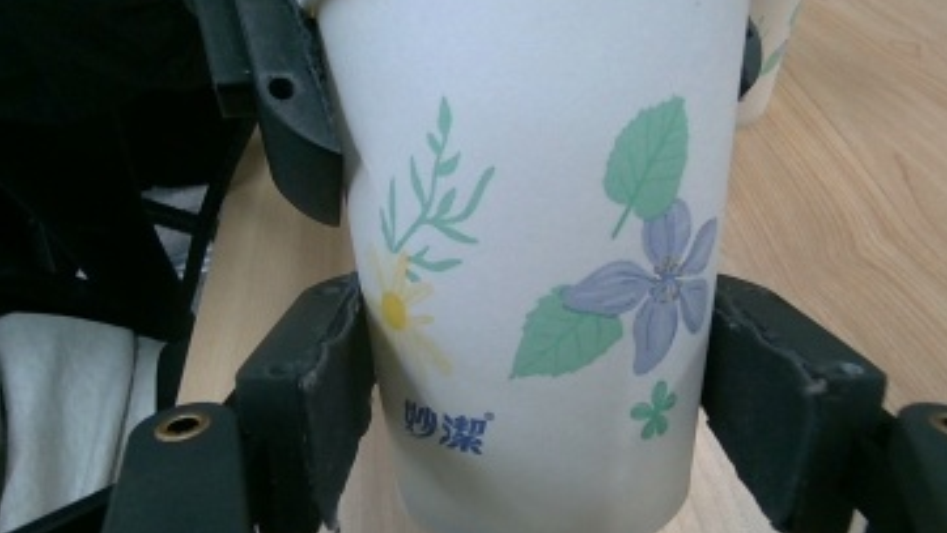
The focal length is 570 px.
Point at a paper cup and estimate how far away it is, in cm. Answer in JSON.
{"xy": [534, 84], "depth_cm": 6.4}
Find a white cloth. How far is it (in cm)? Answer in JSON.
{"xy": [69, 367], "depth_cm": 30.1}
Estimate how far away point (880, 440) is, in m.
0.068
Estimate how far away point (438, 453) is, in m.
0.087
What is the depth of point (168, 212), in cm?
124.9
